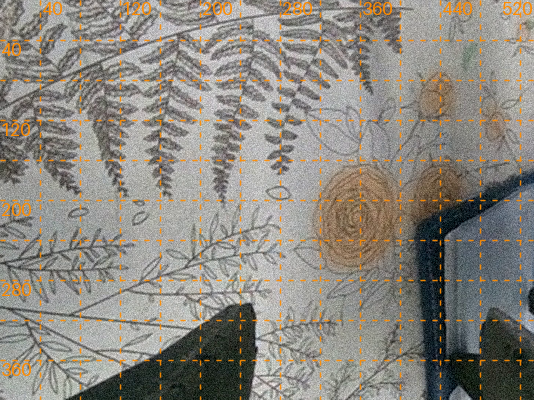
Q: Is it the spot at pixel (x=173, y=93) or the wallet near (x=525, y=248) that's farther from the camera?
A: the wallet near (x=525, y=248)
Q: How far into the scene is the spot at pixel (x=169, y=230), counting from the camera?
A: roughly 19.3 cm
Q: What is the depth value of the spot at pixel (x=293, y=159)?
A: roughly 21.1 cm
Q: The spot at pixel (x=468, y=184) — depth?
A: roughly 25.7 cm
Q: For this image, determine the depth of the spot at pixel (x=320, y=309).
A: roughly 22.7 cm
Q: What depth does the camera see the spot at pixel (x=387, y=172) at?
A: roughly 23.3 cm
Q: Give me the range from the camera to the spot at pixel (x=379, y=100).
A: roughly 22.5 cm
